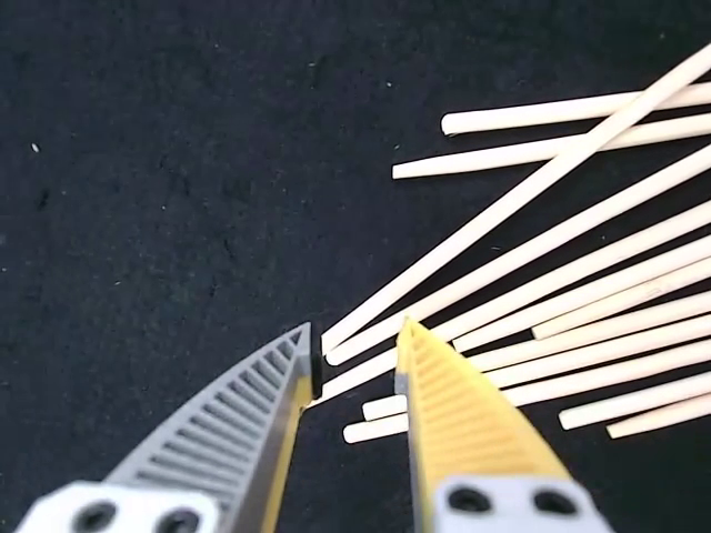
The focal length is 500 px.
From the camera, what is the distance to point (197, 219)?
16.4 cm

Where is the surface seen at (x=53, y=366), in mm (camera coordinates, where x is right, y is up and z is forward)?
(-101, -37, 177)

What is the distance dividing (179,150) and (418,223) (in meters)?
0.079

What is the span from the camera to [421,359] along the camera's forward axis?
117 millimetres

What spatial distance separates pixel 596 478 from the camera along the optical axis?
0.161m

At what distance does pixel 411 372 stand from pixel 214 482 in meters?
0.050

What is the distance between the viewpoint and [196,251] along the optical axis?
0.166 metres

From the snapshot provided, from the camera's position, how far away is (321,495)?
0.564ft

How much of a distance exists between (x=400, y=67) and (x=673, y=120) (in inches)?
3.06

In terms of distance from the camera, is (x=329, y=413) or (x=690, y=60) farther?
(x=329, y=413)

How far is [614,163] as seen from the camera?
14.7cm

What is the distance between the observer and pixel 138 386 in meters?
0.174

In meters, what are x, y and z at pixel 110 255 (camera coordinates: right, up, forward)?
(-0.078, 0.001, 0.169)

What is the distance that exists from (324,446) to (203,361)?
0.050 m

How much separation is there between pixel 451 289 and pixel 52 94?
14.1cm

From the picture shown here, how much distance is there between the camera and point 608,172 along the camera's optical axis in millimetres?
148

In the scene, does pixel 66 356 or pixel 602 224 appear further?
pixel 66 356

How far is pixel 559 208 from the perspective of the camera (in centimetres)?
15.1

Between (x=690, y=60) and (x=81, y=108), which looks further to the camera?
(x=81, y=108)

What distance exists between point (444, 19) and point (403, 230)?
62mm

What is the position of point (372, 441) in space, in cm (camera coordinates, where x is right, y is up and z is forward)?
(1.0, -6.0, 16.7)
